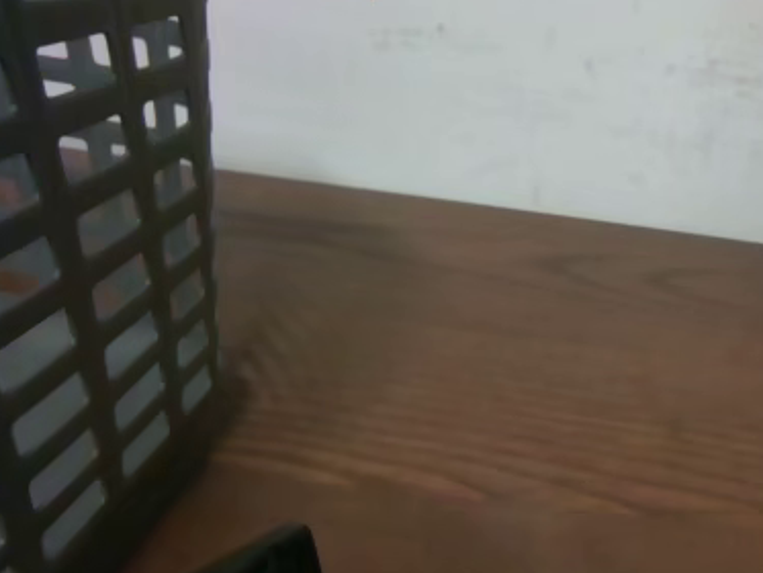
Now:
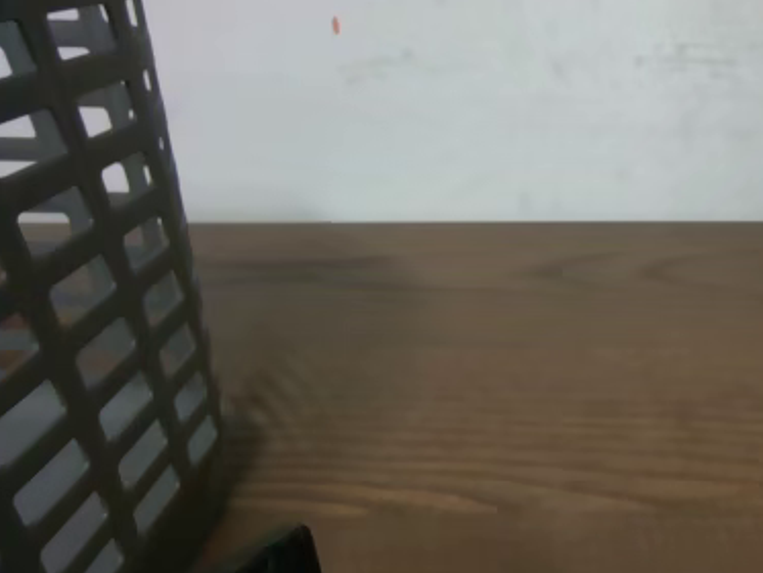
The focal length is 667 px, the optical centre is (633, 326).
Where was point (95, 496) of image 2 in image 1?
[89, 432]
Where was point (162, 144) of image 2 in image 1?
[203, 86]
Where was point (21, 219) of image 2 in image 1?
[61, 143]
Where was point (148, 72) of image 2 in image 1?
[200, 12]
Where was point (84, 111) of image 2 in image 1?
[136, 42]
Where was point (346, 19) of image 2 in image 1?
out of view
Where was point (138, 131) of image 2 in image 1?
[183, 70]
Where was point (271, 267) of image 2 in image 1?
[273, 222]
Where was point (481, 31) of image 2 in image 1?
[518, 17]
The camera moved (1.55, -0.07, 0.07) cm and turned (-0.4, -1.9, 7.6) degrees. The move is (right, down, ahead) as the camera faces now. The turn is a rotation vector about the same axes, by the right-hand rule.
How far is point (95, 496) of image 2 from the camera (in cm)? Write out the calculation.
Same point in image 1: (89, 432)
Lens distortion: too large to triangulate
Estimated depth ≈ 22.4 cm
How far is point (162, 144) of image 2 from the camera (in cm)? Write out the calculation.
Same point in image 1: (203, 86)
Lens distortion: small
Corrected for the turn = (203, 86) rotated by (0.4, 1.9, -7.6) degrees = (205, 142)
Disparity in x = 205 - 162 = 43 px
Pixels from centre = 205 - 633 = -428 px
Depth = (focal length × move right - pixels from centre × move ahead) / disparity = (667 × 1.55 - (-428) × 0.07) / 43 = (1033.85 - (-29.96)) / 43 = 1063.81 / 43 = 24.7 cm
